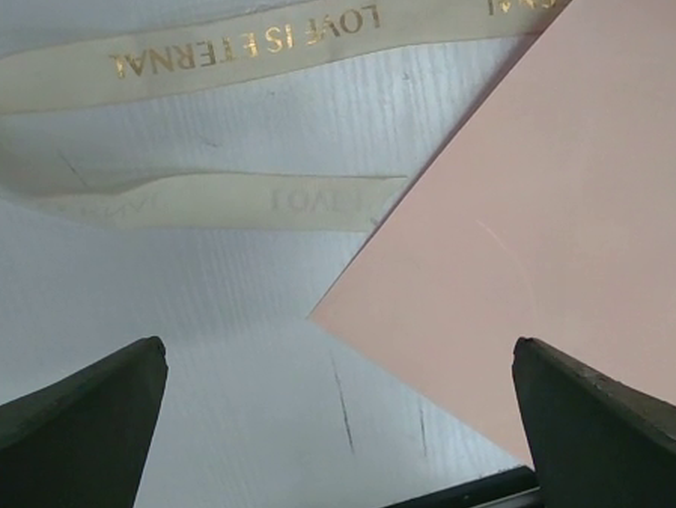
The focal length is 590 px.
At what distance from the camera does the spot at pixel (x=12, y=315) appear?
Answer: 10.0 inches
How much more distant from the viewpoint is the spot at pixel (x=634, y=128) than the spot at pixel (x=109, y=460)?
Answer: 6.9 inches
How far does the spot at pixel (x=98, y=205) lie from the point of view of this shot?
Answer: 9.8 inches
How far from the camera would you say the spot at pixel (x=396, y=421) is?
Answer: 12.3 inches
